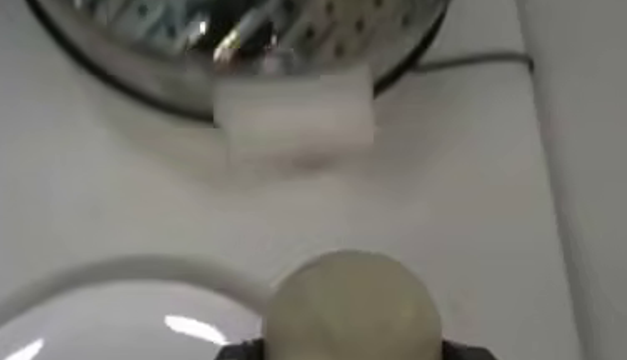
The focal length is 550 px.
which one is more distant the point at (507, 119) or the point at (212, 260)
I'd go with the point at (507, 119).
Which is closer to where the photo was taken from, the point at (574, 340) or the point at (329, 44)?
The point at (329, 44) is closest.
